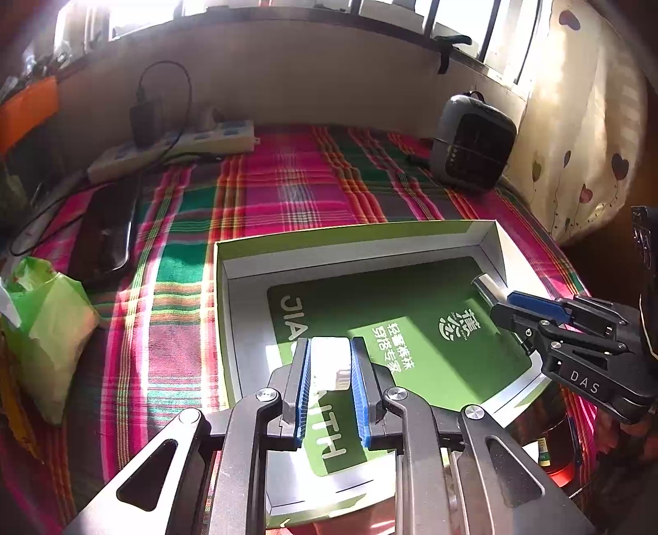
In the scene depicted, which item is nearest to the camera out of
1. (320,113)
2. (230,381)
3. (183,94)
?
(230,381)

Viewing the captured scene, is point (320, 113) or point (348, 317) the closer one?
point (348, 317)

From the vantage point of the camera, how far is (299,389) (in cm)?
8.3

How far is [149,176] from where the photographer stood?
0.760ft

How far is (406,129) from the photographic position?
41.0 centimetres

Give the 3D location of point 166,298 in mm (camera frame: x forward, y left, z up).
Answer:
(144, 108, -12)

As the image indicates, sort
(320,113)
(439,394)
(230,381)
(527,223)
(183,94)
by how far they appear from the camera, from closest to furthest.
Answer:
(230,381)
(439,394)
(183,94)
(527,223)
(320,113)

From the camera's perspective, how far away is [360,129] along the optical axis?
0.39 m

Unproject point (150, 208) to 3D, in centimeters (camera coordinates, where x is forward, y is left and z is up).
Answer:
(19.9, 17.5, 7.1)

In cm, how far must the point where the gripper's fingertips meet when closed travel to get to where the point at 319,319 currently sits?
2.5

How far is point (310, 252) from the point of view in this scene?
0.16 meters

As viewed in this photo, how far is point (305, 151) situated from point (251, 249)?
0.21 m

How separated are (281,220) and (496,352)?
0.658ft

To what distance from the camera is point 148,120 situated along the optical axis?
216 mm

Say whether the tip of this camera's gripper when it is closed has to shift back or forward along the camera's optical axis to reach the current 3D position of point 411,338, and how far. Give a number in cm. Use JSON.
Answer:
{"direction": "forward", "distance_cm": 2.3}

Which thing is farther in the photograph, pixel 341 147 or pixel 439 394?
pixel 341 147

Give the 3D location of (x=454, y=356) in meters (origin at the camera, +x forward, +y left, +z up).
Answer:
(0.148, -0.084, -0.050)

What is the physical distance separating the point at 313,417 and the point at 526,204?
0.50 m

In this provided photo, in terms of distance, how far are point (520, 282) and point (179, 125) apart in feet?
1.48

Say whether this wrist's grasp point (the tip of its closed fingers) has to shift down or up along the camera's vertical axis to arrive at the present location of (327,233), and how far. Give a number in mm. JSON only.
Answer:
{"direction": "up", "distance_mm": 64}

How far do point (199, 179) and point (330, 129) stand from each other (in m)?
0.24

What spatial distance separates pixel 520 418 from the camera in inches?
4.83

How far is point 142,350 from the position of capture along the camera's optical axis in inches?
4.76

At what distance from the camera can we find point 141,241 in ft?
0.56

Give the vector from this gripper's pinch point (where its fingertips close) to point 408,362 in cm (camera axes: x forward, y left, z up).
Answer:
(1.2, -4.9, -1.5)

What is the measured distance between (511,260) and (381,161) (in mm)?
216

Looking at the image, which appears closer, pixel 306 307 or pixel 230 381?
pixel 230 381
